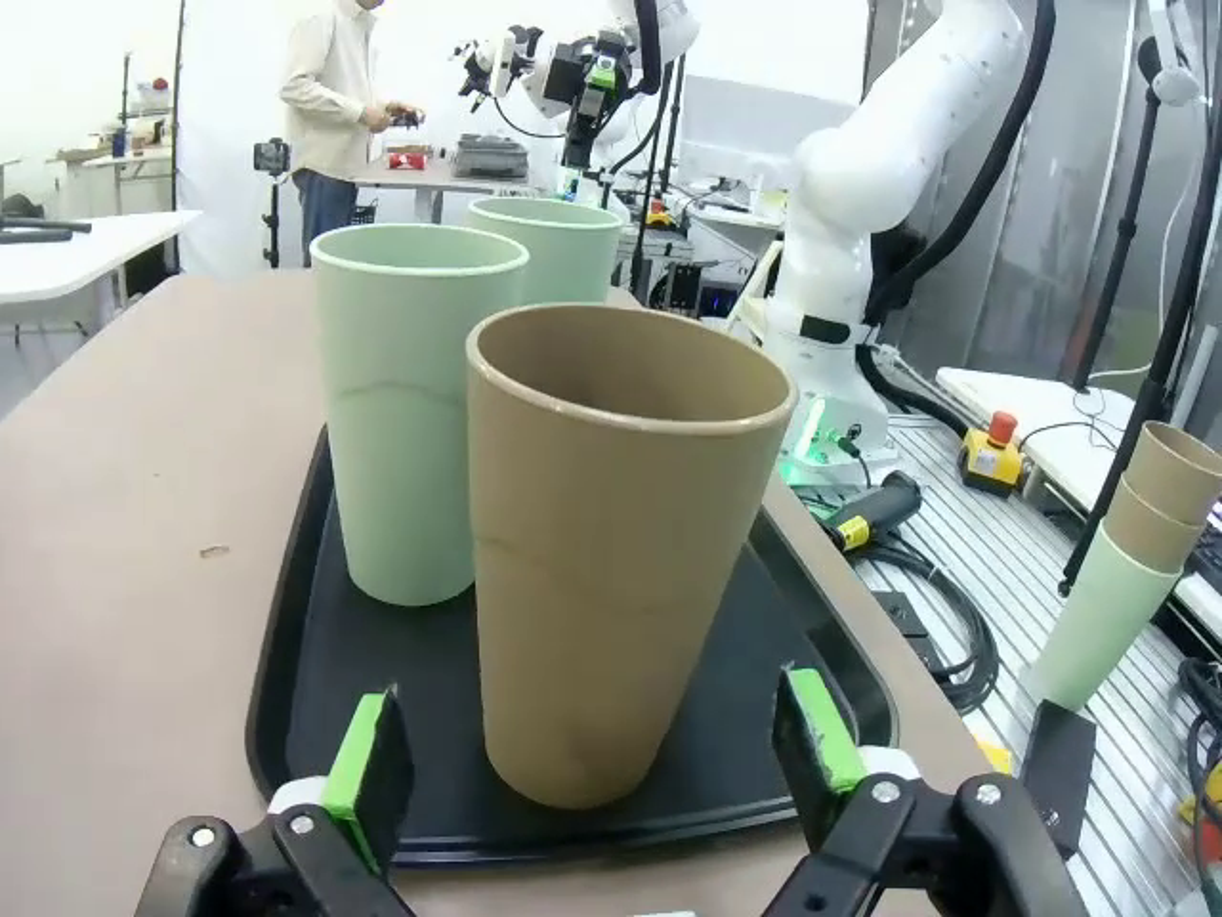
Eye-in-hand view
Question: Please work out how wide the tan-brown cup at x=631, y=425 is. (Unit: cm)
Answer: 7.0 centimetres

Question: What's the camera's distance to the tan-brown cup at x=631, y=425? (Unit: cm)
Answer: 14.1 centimetres

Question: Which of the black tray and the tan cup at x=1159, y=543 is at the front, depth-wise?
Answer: the black tray

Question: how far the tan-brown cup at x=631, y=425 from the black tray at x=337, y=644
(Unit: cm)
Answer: 20.1 centimetres

